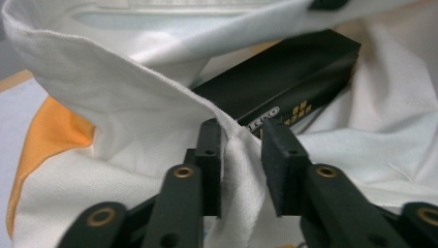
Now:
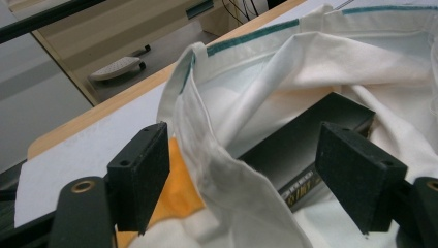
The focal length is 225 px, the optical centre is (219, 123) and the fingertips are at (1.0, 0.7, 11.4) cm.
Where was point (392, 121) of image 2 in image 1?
[391, 57]
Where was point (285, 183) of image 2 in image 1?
[245, 115]
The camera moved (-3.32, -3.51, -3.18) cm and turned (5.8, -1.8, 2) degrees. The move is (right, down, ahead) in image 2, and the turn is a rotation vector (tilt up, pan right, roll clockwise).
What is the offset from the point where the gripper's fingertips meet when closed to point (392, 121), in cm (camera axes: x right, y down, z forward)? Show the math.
Same point in image 1: (391, 57)
Lens distortion: small
With the camera's turn undone = (391, 57) rotated by (-5.8, 1.8, -2) degrees = (396, 74)
Parallax in y = 74 - 121 = -47 px
Pixels from centre = 74 - 123 = -49 px
Depth = (focal length · move down - pixels from centre · move ahead) / parallax = (225 · (-3.51) - (-49) · (-3.18)) / (-47) = (-789.75 - 155.82) / (-47) = -945.57 / (-47) = 20.1 cm
Right of the camera = (x - centre x) · depth / focal length = (392 - 219) · 20.1 / 225 = 15.5 cm
Down from the camera = (y - centre y) · depth / focal length = (121 - 123) · 20.1 / 225 = -0.2 cm
From the fingertips = (right, down, depth) - fingertips = (15.5, -0.2, 20.1) - (1.0, 0.7, 11.4) = (14.5, -0.9, 8.7) cm
Would the fingertips close on that exact spot? no
